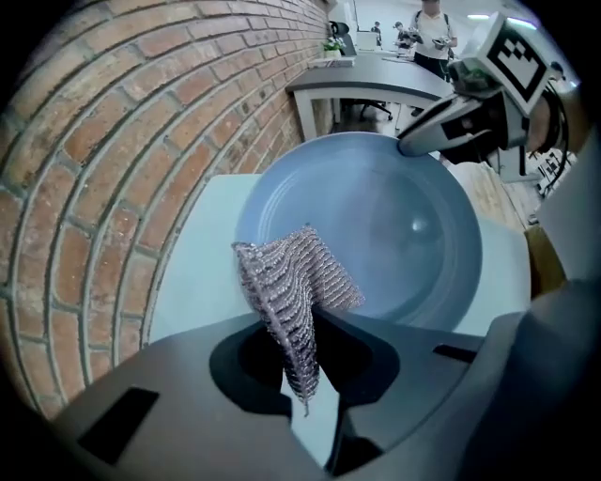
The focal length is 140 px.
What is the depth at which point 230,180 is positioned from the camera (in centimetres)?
23.5

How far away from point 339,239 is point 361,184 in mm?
70

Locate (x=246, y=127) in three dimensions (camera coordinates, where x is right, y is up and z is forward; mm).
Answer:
(-137, 303, 315)

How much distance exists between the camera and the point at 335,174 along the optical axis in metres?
0.159

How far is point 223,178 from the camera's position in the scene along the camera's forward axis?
24.3cm

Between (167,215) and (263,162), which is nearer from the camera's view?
(167,215)

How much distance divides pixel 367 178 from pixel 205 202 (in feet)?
0.858

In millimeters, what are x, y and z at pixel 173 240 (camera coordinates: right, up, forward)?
(-232, -1, 218)

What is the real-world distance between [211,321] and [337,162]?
262mm

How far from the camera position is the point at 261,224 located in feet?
0.503

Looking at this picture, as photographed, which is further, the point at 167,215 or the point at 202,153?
the point at 202,153

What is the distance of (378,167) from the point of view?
148mm

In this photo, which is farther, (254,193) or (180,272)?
(180,272)

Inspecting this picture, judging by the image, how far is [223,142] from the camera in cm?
26.8

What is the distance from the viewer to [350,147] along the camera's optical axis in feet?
0.489

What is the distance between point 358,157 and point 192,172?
0.943 feet

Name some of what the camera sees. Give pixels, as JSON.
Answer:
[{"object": "brick wall", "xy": [95, 142]}, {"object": "silvery mesh scrubber", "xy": [296, 283]}]

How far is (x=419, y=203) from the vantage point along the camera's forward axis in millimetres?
130
